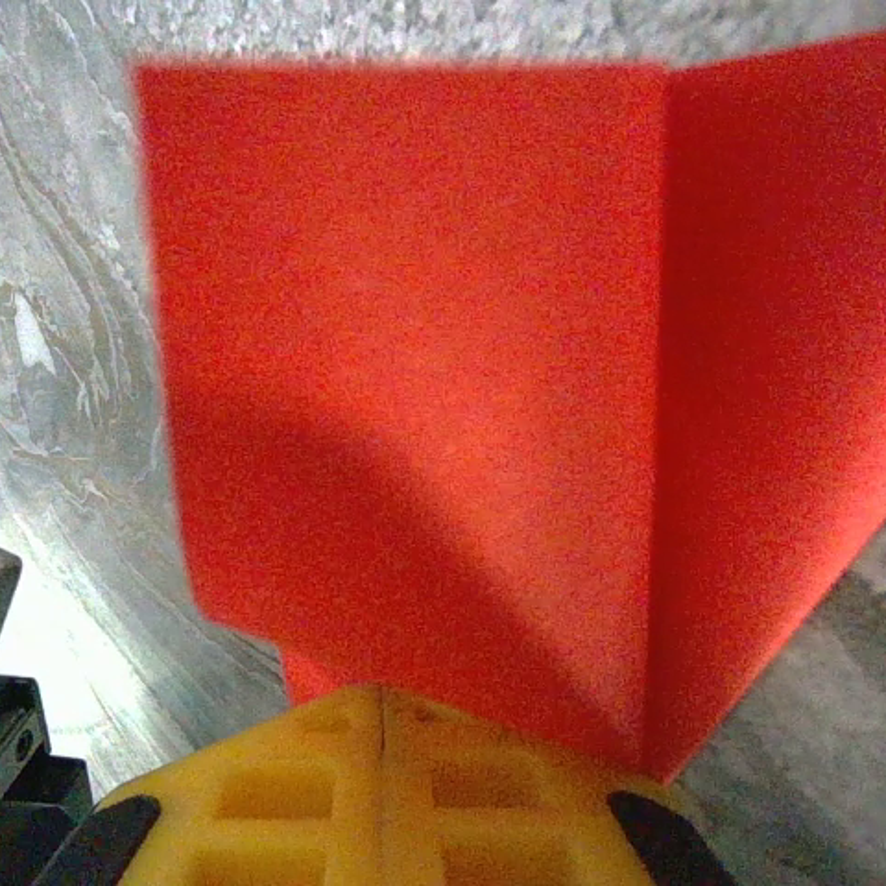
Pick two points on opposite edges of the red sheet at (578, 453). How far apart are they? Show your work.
Real size ~ 5.9 cm
Edges: (551, 67), (600, 754)
Size in pixels = sqrt((600 - 551)**2 + (754 - 67)**2) = 689 px
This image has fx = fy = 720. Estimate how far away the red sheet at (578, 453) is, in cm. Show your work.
Depth = focal length * real size / size in pixels = 720 * 5.9 / 689 = 6.2 cm
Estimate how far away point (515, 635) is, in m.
0.069
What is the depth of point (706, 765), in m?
0.062
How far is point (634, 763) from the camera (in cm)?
6.6
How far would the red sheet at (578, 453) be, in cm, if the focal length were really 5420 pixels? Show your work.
Depth = focal length * real size / size in pixels = 5420 * 5.9 / 689 = 46.4 cm
